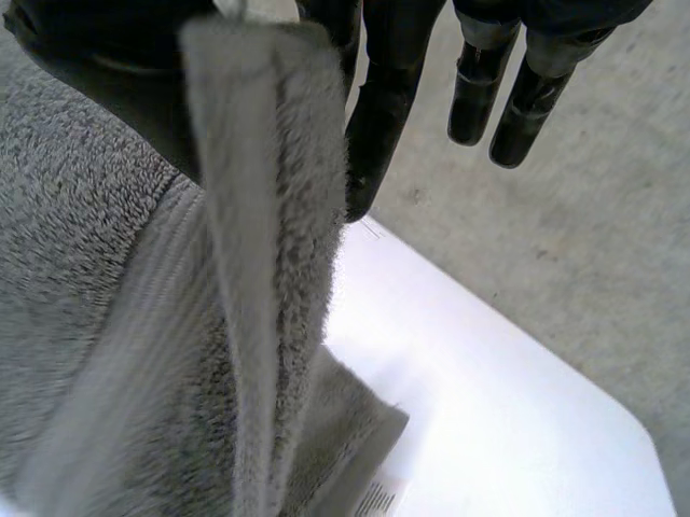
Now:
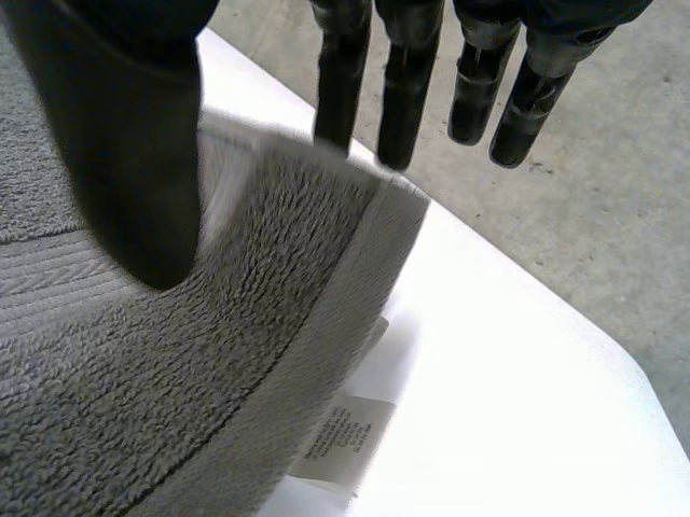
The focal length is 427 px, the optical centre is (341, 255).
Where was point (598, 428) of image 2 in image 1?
out of view
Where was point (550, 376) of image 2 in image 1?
out of view
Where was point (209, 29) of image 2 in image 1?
hidden
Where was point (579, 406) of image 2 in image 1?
out of view
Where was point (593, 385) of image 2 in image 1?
out of view
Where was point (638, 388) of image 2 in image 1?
out of view
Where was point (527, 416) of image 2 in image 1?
out of view
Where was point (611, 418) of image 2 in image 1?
out of view
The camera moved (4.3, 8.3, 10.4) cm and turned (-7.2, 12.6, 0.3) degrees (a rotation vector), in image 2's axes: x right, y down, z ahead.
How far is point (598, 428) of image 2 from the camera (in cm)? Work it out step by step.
Same point in image 1: out of view, so can't triangulate
Depth ≈ 31.5 cm
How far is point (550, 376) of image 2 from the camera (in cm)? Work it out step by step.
Same point in image 1: out of view, so can't triangulate
Depth ≈ 33.3 cm
